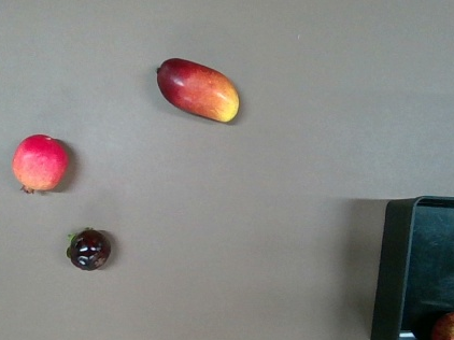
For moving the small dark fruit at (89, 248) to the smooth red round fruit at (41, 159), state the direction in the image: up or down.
up
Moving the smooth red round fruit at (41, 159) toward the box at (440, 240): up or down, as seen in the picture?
down
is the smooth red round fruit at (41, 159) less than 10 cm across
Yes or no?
yes
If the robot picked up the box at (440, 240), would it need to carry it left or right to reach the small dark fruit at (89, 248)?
left
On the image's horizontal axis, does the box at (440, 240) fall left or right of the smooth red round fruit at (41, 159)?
right
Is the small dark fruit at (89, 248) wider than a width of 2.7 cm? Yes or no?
yes
